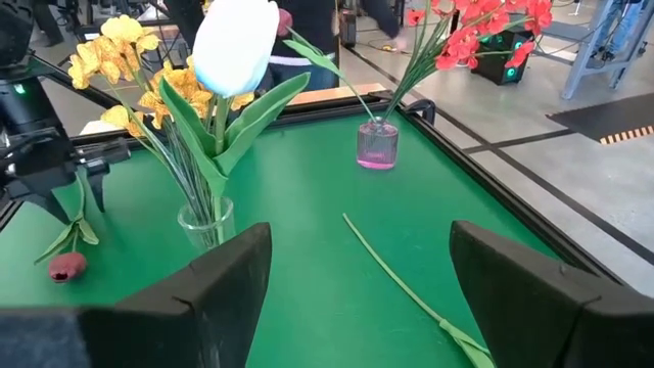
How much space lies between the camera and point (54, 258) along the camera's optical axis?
0.400 m

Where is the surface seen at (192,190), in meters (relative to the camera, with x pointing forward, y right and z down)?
(0.263, -0.105, 0.006)

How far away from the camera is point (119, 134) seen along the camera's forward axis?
2.273 ft

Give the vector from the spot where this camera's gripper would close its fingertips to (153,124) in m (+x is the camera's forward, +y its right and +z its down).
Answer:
(0.126, -0.133, -0.060)

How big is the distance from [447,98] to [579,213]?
1.539 m

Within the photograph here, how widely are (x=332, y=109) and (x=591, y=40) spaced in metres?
2.864

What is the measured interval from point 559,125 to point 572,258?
251.2cm

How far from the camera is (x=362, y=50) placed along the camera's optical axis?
13.404 feet

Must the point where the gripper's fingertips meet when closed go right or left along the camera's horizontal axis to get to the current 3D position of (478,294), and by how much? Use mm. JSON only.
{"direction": "right", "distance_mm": 31}

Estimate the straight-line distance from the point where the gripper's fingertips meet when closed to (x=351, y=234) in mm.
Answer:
349

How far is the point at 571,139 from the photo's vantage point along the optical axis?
224.4 cm

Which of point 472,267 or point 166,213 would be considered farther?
point 166,213

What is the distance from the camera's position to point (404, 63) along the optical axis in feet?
11.930

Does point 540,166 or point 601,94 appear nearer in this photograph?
point 540,166

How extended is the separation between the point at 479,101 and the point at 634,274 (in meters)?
1.797

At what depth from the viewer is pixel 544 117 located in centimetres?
252.5

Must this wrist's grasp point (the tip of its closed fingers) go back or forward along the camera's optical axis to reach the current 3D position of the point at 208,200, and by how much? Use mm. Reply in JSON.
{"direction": "forward", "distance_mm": 159}

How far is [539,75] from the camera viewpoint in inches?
127.71

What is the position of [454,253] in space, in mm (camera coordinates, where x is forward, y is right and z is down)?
(105, 41, 22)

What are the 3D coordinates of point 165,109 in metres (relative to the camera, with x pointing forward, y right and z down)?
(0.221, -0.107, -0.049)

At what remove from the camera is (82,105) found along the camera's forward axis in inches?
116.25

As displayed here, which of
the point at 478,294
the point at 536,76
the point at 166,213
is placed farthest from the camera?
the point at 536,76

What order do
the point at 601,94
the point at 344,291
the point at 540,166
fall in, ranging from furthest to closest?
1. the point at 601,94
2. the point at 540,166
3. the point at 344,291

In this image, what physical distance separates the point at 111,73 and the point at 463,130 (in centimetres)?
248.7

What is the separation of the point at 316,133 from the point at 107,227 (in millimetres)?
405

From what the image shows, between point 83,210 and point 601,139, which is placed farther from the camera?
point 601,139

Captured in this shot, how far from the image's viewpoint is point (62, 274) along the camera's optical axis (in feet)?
1.260
